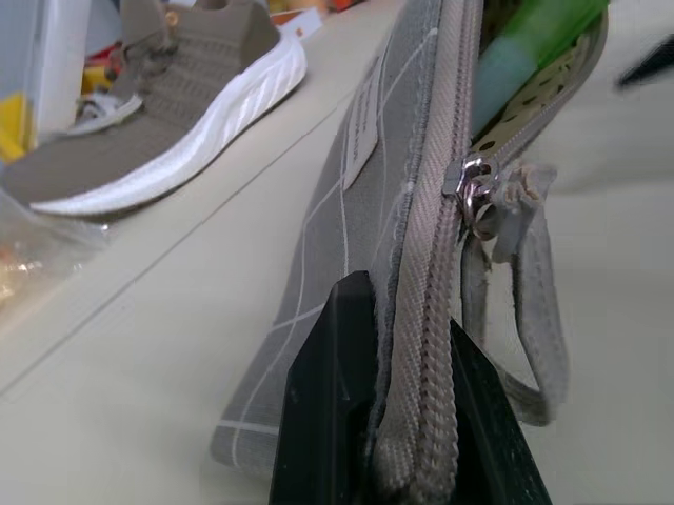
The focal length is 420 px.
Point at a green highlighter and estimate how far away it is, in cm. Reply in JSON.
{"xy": [543, 26], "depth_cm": 12.0}
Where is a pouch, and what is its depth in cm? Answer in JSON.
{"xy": [413, 197], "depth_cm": 7.4}
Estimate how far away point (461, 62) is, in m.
0.087
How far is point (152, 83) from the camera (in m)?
0.311
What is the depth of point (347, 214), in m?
0.133
